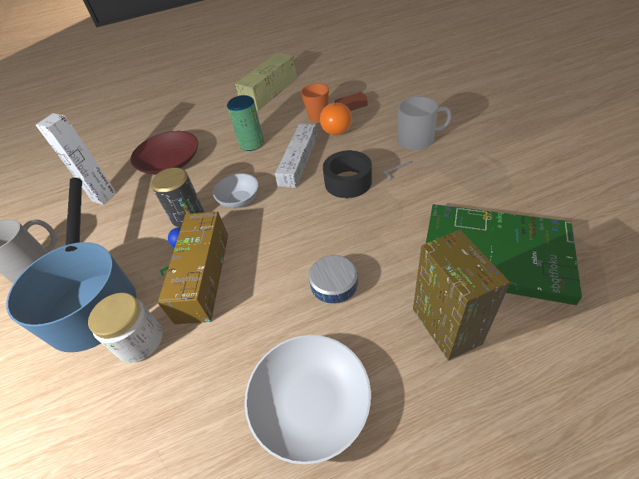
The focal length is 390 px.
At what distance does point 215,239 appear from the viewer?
0.726 m

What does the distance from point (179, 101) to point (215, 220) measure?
67.0 cm

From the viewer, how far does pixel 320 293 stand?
0.652m

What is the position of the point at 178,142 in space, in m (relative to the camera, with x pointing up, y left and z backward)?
(0.259, 0.377, -1.035)

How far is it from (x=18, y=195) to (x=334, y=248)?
0.834 m

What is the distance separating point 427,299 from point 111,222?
0.708 m

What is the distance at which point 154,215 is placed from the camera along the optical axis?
87.3cm

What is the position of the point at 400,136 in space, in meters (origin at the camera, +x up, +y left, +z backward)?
(0.244, -0.193, -0.924)

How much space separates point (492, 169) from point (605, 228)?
0.240 metres

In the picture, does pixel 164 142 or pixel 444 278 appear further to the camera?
pixel 164 142

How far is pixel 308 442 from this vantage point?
521mm

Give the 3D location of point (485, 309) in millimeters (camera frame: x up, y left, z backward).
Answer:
(-89, -213, -498)

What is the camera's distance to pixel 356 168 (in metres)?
0.885

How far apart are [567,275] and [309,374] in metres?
0.443

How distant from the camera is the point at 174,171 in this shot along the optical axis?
789 millimetres

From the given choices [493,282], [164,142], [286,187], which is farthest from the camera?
[164,142]

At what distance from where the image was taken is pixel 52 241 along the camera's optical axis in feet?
2.622

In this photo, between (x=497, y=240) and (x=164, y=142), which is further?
(x=164, y=142)

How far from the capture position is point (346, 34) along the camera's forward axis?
142.1 centimetres

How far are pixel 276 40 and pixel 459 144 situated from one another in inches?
35.19

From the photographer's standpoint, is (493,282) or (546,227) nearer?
(493,282)

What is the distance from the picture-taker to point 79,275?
0.748 meters

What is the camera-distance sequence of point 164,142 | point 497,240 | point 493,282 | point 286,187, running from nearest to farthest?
1. point 493,282
2. point 497,240
3. point 286,187
4. point 164,142
